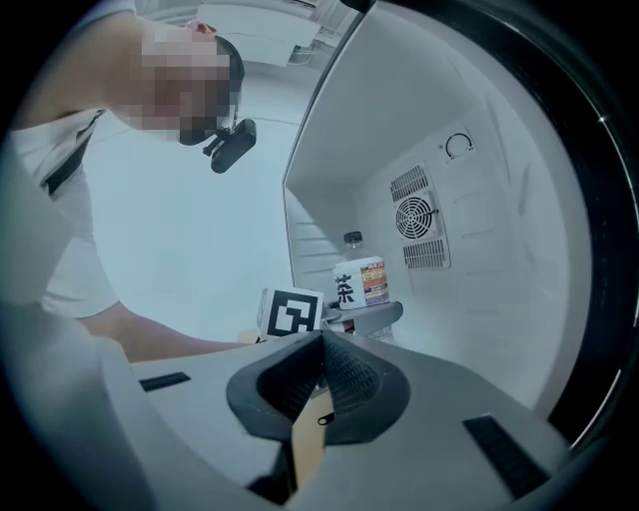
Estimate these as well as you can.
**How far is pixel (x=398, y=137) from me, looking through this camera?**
Around 21.1 centimetres

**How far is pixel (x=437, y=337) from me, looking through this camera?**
Around 22.7 centimetres

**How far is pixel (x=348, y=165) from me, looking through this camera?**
Around 29.5 centimetres

